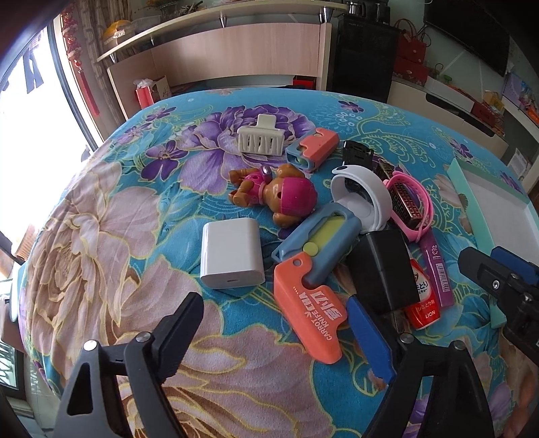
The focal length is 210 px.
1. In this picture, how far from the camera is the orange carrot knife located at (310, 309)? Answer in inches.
Close to 4.4 inches.
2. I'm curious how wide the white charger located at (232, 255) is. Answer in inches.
I'd estimate 1.6 inches.
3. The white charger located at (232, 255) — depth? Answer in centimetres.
Around 12.9 centimetres.
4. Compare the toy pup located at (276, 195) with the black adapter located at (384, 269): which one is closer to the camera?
The black adapter is in front.
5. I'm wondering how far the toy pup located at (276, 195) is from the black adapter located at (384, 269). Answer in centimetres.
About 9.1 centimetres, straight-line.
